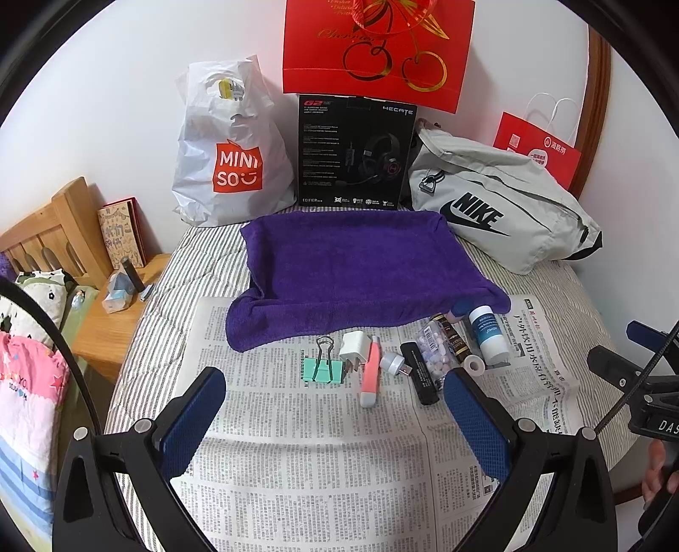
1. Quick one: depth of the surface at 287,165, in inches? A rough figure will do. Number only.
17
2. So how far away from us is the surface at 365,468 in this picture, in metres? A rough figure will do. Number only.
0.20
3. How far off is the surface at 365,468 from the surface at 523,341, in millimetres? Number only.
289
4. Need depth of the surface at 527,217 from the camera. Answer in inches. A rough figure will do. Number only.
14
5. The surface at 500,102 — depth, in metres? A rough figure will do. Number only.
0.38
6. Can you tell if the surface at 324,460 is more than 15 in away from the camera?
No
